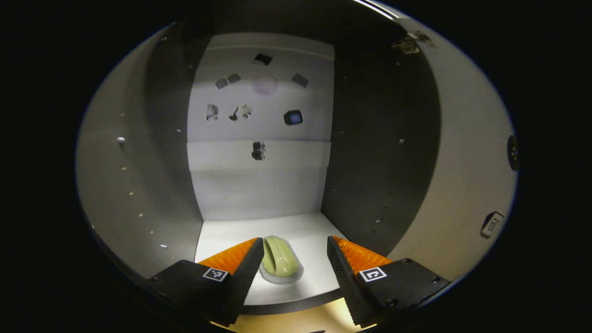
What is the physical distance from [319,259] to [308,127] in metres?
0.349

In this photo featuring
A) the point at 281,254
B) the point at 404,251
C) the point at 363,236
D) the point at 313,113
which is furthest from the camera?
the point at 313,113

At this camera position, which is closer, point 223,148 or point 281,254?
point 281,254

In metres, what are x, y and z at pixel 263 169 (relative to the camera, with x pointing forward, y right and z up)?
(0.346, -0.072, -0.001)

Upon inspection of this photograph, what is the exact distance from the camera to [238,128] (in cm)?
29.7

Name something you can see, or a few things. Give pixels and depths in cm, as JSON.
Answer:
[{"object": "open cabinet", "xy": [259, 185], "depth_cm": 35.6}]

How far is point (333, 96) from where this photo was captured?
34.4cm

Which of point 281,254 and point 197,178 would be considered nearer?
point 281,254

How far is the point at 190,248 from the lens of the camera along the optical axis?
0.667 feet

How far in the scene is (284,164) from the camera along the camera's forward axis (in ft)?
1.181

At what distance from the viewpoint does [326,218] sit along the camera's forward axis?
1.371ft

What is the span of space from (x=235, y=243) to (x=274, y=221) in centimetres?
13.2

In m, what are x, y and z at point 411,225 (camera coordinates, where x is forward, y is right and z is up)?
(0.155, 0.178, -0.098)

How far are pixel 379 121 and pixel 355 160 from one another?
113mm

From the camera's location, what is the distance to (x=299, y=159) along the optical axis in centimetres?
36.8

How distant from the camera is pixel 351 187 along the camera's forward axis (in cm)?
32.2

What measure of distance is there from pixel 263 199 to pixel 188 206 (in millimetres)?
194

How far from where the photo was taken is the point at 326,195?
1.409ft
